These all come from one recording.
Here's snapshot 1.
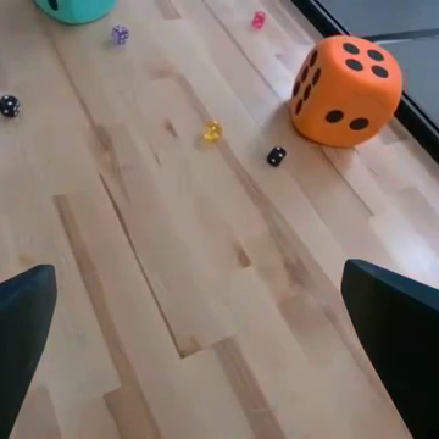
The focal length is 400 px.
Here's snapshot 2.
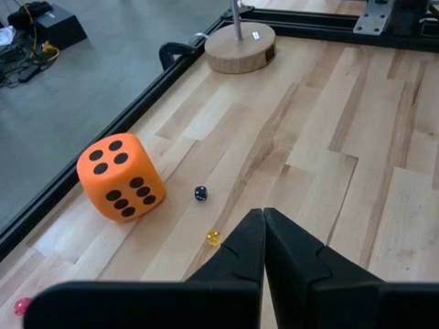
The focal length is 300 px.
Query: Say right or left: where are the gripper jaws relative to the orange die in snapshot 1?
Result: Left.
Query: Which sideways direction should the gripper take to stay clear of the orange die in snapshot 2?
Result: Right.
